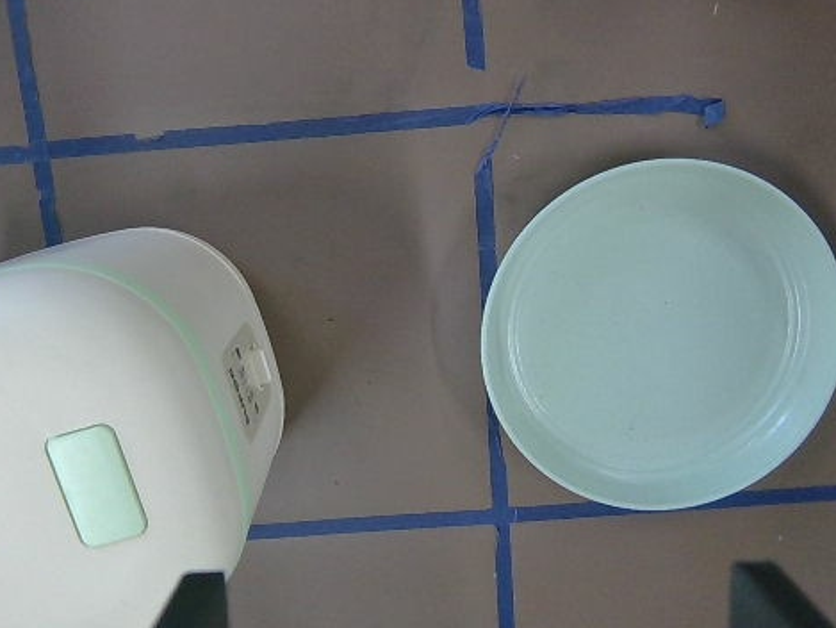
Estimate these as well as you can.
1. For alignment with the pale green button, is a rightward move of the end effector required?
No
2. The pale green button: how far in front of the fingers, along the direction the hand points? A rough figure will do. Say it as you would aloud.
One hundred thirty-six millimetres
